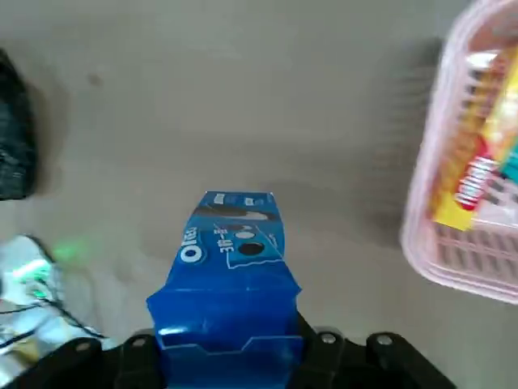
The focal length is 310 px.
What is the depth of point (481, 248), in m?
0.37
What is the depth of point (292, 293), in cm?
12.2
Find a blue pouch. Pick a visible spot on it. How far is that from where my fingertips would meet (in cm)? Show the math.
Where the fingertips would meet: at (242, 305), depth ≈ 15.6 cm
Blue pouch: at (223, 309), depth ≈ 11.6 cm
Forward = object depth − fingertip depth = 11.6 − 15.6 = -4.0 cm
Right of the fingertips ≈ -0.5 cm
Down from the fingertips ≈ -1.2 cm
Total distance = √(forward² + right² + down²) = √((-4.0)² + (-0.5)² + (-1.2)²) = 4.2 cm
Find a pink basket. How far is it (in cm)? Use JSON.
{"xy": [475, 261], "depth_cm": 34.9}
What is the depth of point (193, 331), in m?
0.11
